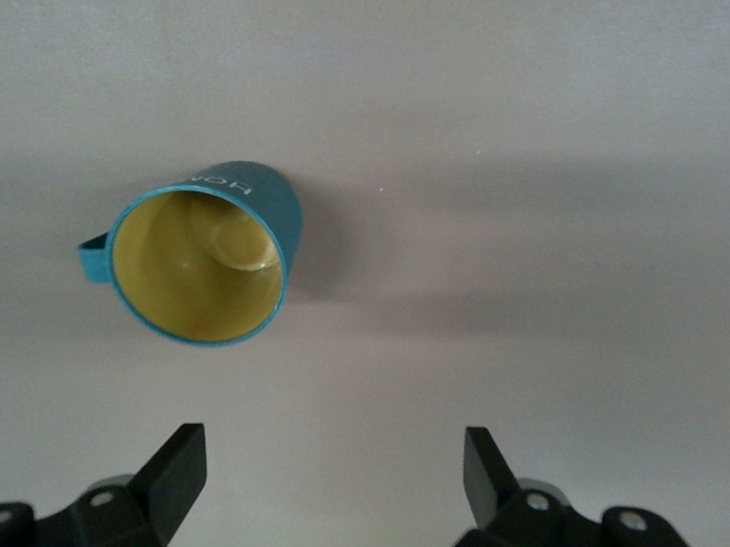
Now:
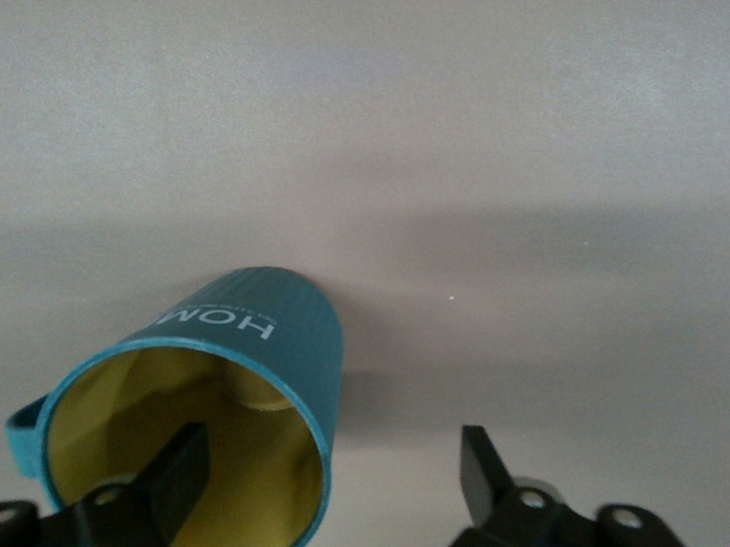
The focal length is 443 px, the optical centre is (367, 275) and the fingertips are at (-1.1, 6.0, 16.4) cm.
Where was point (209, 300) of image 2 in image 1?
[208, 174]
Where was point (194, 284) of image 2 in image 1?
[191, 171]
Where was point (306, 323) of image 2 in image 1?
[273, 193]
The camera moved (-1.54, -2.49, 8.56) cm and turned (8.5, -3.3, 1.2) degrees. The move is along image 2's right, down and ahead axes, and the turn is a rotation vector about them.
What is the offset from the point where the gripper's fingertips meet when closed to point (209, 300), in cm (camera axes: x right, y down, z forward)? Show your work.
Match in image 1: (208, 174)
Lens distortion: small
Corrected for the turn = (208, 174) rotated by (-8.5, 3.3, -1.2) degrees = (238, 246)
Shift in y = 246 - 300 = -54 px
Pixels from centre = 246 - 275 = -29 px
Depth = (focal length * move down - pixels from centre * move ahead) / shift = (443 * (-2.49) - (-29) * 8.56) / (-54) = (-1103.07 - (-248.24)) / (-54) = -854.83 / (-54) = 15.8 cm
Right of the camera = (x - centre x) * depth / focal length = (209 - 367) * 15.8 / 443 = -5.6 cm
Down from the camera = (y - centre y) * depth / focal length = (300 - 275) * 15.8 / 443 = 0.9 cm
Offset = (right, down, depth) - fingertips = (-5.6, 0.9, 15.8) - (-1.1, 6.0, 16.4) = (-4.5, -5.1, -0.6) cm
Would the fingertips close on that exact spot? no
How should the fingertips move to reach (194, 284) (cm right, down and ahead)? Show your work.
Match in image 1: (191, 171)
Lens distortion: small
Corrected for the turn = (191, 171) rotated by (-8.5, 3.3, -1.2) degrees = (222, 243)
Shift in y = 243 - 284 = -41 px
Pixels from centre = 243 - 275 = -32 px
Depth = (focal length * move down - pixels from centre * move ahead) / shift = (443 * (-2.49) - (-32) * 8.56) / (-41) = (-1103.07 - (-273.92)) / (-41) = -829.15 / (-41) = 20.2 cm
Right of the camera = (x - centre x) * depth / focal length = (194 - 367) * 20.2 / 443 = -7.9 cm
Down from the camera = (y - centre y) * depth / focal length = (284 - 275) * 20.2 / 443 = 0.4 cm
Offset = (right, down, depth) - fingertips = (-7.9, 0.4, 20.2) - (-1.1, 6.0, 16.4) = (-6.8, -5.6, 3.8) cm
Would the fingertips close on that exact spot? no
